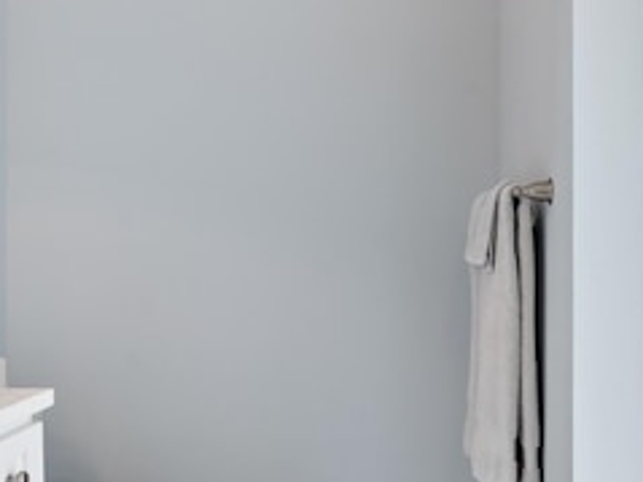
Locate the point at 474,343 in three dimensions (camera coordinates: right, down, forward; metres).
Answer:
(0.35, 0.23, 2.08)

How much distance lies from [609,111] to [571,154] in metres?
0.09

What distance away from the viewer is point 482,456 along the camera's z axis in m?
1.87

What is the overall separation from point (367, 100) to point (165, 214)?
0.64 metres

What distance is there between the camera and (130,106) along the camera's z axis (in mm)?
2602

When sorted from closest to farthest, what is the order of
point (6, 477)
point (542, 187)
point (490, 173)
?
point (6, 477) → point (542, 187) → point (490, 173)

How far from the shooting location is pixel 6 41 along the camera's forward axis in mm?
2626

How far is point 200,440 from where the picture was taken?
8.46 ft

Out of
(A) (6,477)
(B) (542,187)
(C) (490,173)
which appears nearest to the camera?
(A) (6,477)

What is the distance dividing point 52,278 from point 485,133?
126 cm

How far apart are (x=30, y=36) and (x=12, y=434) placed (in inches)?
60.4

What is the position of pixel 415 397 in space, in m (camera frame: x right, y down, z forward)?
(0.26, 0.43, 2.54)

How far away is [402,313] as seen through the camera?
2534mm

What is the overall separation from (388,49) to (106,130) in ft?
2.66

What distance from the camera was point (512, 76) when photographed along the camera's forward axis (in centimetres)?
222

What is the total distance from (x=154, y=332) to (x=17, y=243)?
1.48ft

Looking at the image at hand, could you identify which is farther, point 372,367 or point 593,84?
point 372,367

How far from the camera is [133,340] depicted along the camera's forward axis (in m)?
2.60

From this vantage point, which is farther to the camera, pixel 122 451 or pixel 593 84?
pixel 122 451

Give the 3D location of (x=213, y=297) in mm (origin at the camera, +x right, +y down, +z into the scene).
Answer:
(-291, 156, 2578)

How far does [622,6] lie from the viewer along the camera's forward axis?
1.41 metres

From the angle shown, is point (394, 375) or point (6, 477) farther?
point (394, 375)

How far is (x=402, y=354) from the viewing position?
2537mm
